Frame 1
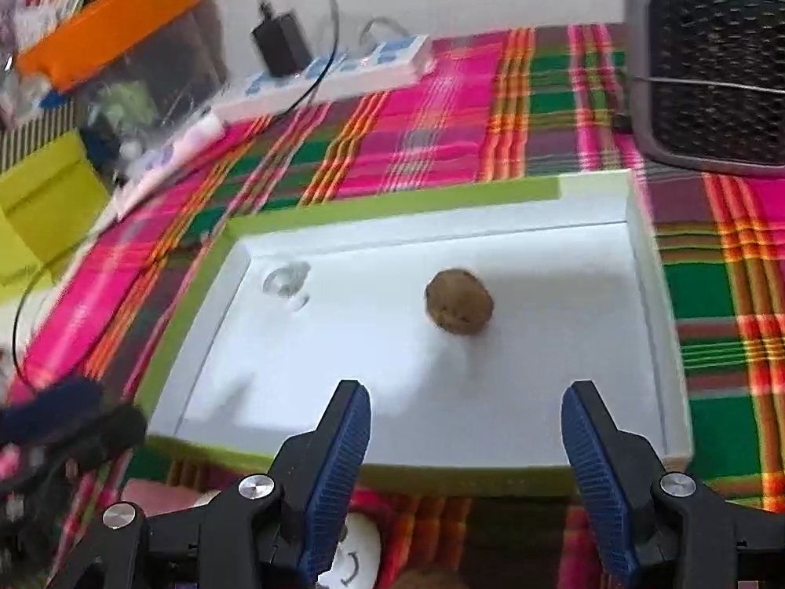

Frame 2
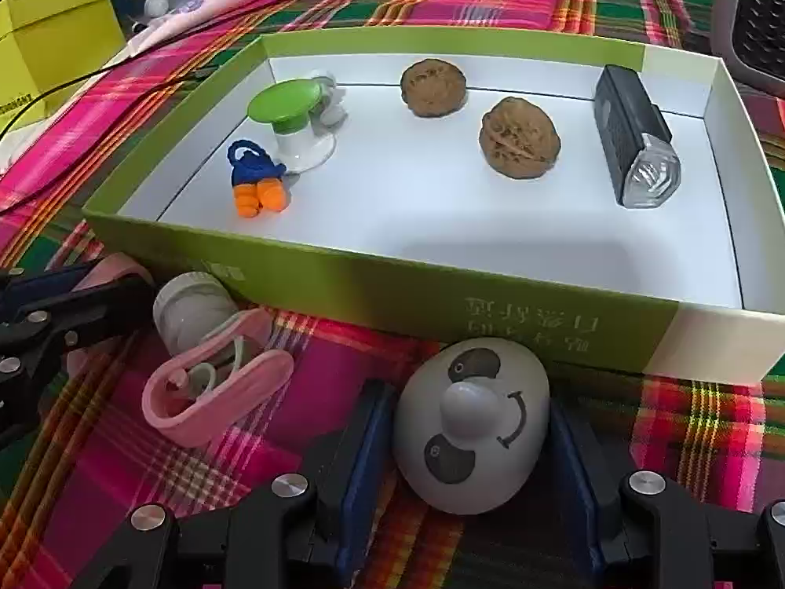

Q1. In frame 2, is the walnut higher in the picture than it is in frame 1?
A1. yes

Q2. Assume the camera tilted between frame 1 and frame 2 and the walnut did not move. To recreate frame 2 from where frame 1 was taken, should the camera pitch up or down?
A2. down

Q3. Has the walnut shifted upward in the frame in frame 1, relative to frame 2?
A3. no

